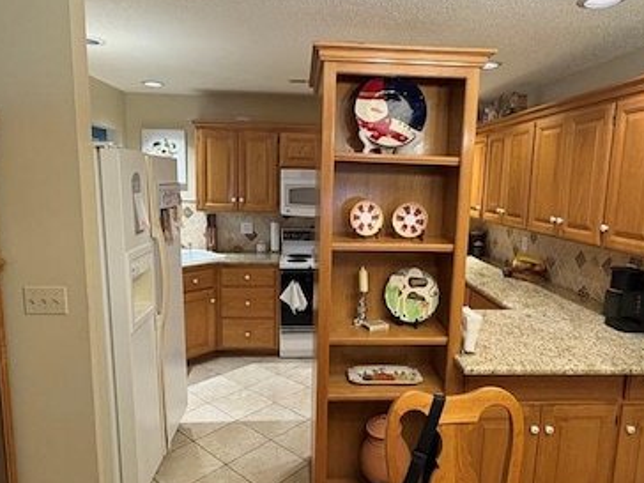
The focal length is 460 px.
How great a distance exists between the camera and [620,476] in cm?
212

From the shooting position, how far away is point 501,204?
3.59 meters

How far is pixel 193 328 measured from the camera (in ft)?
13.2

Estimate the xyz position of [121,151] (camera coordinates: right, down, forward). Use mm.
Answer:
(-880, -394, 2051)

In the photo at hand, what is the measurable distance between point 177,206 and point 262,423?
1552mm

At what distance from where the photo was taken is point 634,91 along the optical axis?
2.18m

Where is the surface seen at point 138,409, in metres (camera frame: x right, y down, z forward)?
(-0.88, 0.81, 2.23)

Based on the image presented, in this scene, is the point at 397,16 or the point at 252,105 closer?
the point at 397,16

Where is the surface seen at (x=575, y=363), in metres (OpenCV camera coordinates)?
(1.10, 0.53, 1.98)

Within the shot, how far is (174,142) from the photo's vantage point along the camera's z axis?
14.8 feet

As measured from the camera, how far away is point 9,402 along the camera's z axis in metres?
1.91

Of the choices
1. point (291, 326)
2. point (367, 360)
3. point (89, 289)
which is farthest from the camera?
point (291, 326)

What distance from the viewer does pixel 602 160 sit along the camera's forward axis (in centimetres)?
240

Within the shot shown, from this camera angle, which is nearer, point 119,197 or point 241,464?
point 119,197

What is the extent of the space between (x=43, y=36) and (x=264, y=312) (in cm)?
287

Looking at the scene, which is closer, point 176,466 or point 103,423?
point 103,423

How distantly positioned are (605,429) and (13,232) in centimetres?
267

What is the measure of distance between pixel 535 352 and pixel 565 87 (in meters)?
2.18

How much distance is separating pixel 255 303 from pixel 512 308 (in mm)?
2225

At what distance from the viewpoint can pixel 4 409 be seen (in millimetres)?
1882

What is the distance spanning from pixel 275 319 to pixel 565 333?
252 cm

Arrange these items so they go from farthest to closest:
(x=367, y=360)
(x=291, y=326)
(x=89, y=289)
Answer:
(x=291, y=326) > (x=367, y=360) > (x=89, y=289)

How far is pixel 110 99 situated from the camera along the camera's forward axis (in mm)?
4117
